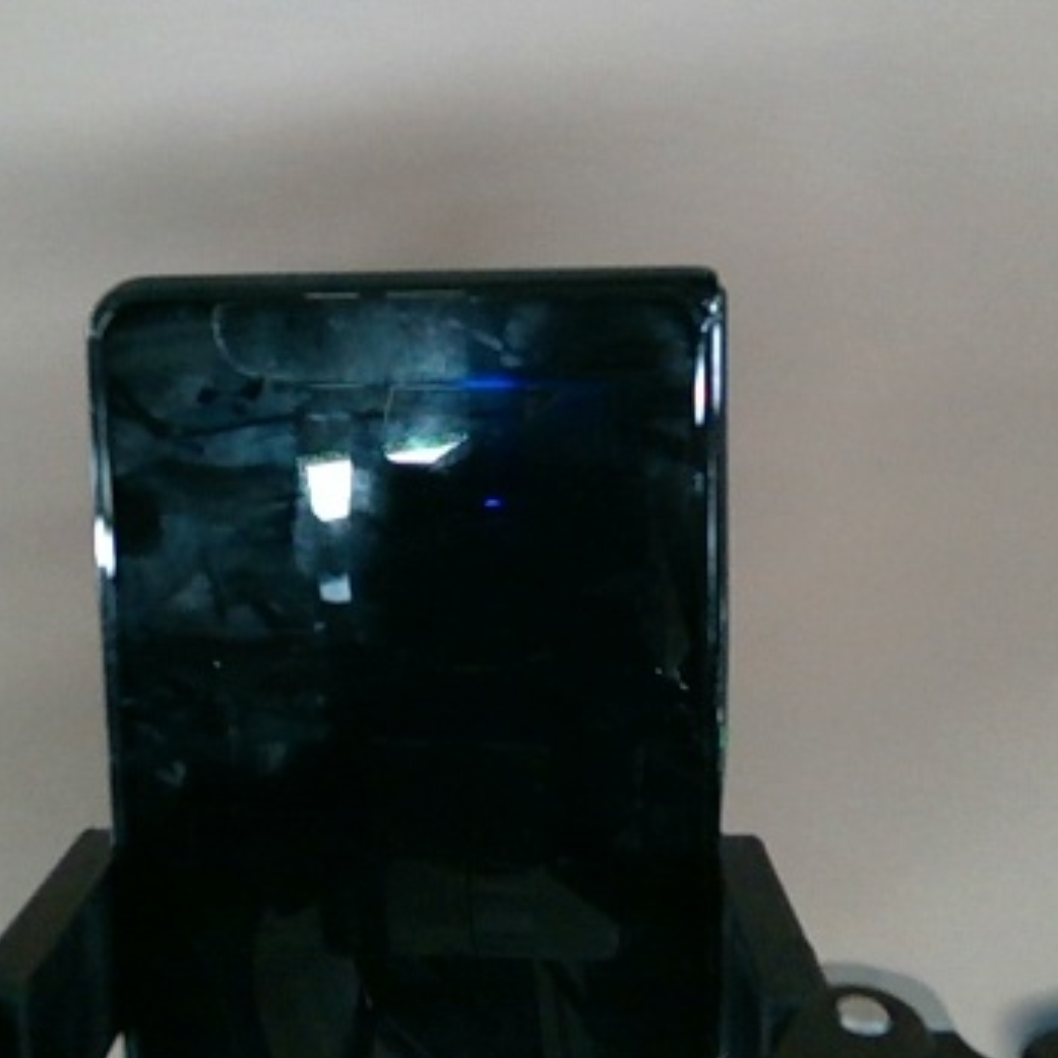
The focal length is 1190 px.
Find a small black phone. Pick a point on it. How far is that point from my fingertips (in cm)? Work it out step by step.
Where the fingertips would meet: at (420, 877), depth ~ 16.4 cm
Small black phone: at (413, 507), depth ~ 14.1 cm
Forward = object depth - fingertip depth = 14.1 - 16.4 = -2.3 cm
Right of the fingertips ~ 0.1 cm
Down from the fingertips ~ -5.3 cm
Total distance = sqrt(forward**2 + right**2 + down**2) = sqrt((-2.3)**2 + 0.1**2 + (-5.3)**2) = 5.8 cm
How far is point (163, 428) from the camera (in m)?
0.14
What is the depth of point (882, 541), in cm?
33.9
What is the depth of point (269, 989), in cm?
14.7
